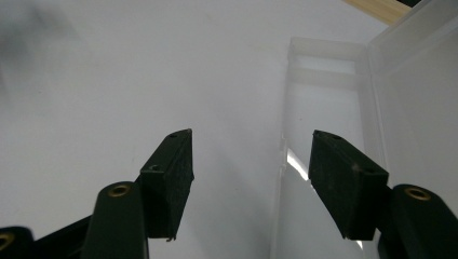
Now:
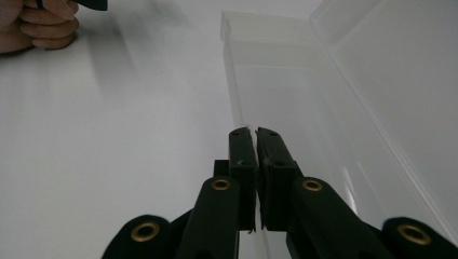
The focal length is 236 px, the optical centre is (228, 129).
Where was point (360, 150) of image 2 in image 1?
[225, 154]
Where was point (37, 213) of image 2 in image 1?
out of view
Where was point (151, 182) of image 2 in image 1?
[15, 218]
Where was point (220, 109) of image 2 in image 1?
[98, 127]
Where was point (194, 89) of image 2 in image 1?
[73, 108]
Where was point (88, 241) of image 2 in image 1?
out of view
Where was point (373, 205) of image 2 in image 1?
[233, 206]
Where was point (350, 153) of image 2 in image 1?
[219, 157]
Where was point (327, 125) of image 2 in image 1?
[201, 131]
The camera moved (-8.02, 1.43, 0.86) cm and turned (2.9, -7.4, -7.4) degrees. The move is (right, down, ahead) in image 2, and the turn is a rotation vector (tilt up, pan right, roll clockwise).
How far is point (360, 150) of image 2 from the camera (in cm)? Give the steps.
In image 1: (225, 154)
Lens distortion: small
With the camera's turn undone = (225, 154) rotated by (-2.9, 7.4, 7.4) degrees = (252, 168)
Parallax in x = 252 − 360 = -108 px
Pixels from centre = 252 − 228 = 24 px
Depth = (focal length × move right − pixels from centre × move ahead) ÷ parallax = (236 × (-8.02) − 24 × 0.86) ÷ (-108) = (-1892.72 − 20.64) ÷ (-108) = -1913.36 ÷ (-108) = 17.7 cm
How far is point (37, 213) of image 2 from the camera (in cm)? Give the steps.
In image 1: out of view, so can't triangulate
Depth by eye ≈ 16.5 cm
